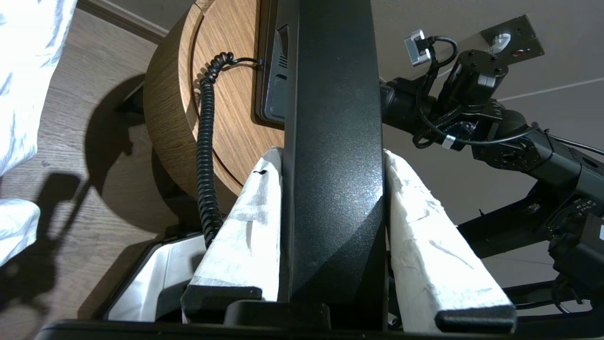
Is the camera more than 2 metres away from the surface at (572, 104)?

No.

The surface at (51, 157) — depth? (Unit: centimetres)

76.0 centimetres.

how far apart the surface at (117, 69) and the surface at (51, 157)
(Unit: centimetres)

29.9 centimetres.

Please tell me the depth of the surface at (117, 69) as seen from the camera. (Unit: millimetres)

870 millimetres.

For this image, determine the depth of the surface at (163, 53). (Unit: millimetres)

393 millimetres.

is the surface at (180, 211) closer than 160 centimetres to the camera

Yes.

